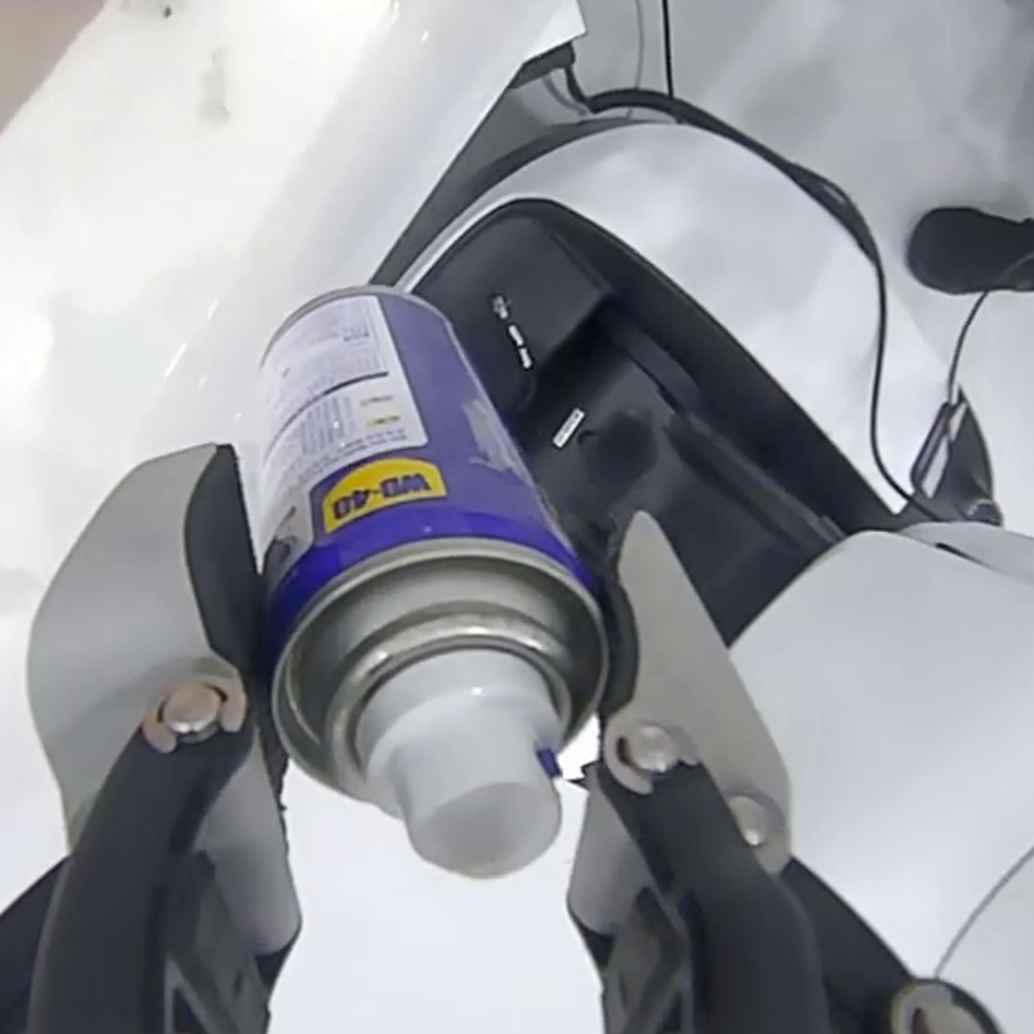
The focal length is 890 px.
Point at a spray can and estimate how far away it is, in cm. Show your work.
Position in the image: (432, 615)
Edge pixels: (265, 597), (582, 568)
Size in pixels = sqrt((582 - 265)^2 + (597 - 568)^2) = 318 px
Real size: about 4.0 cm
Distance from the camera = focal length * real size / size in pixels = 890 * 4.0 / 318 = 11.2 cm
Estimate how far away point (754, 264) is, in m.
0.767
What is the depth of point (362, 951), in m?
1.359
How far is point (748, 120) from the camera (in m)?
1.046
